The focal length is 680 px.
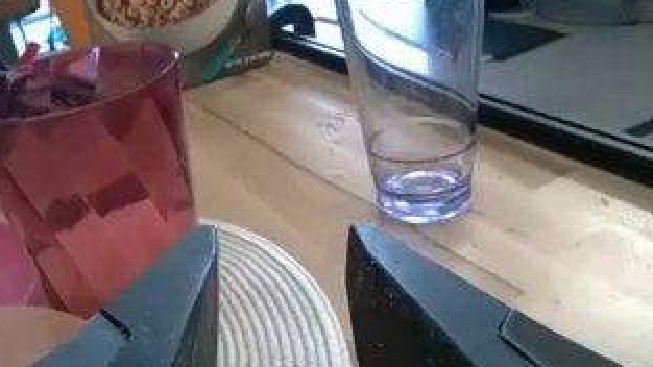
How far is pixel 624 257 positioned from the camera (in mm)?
382

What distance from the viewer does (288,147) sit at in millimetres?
558

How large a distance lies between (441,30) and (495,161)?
0.512 ft

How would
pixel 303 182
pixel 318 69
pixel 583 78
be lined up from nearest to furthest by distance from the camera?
1. pixel 303 182
2. pixel 318 69
3. pixel 583 78

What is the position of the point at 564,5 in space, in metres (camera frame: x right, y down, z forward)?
(1.302, -0.996, 3.915)

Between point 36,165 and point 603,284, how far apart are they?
0.927ft

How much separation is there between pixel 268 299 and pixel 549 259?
155 millimetres

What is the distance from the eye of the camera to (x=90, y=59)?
0.955ft

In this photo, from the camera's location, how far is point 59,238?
0.814 ft

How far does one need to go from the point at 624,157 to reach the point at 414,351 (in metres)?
0.416

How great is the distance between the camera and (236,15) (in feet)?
2.328

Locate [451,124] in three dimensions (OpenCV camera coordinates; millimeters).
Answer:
(69, -34, 396)

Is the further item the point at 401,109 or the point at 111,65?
the point at 401,109

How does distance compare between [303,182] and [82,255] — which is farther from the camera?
[303,182]

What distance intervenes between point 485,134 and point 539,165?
6.2cm

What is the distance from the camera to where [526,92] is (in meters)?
2.926

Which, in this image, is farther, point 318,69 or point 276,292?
point 318,69

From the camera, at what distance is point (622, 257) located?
15.04 inches

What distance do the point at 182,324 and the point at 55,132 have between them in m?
0.173

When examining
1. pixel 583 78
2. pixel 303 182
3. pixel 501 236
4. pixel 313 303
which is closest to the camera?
pixel 313 303

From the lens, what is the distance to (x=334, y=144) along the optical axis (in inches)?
21.69

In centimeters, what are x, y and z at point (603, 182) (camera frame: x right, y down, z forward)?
(17.2, -0.1, 45.1)

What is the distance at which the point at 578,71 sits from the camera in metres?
3.060
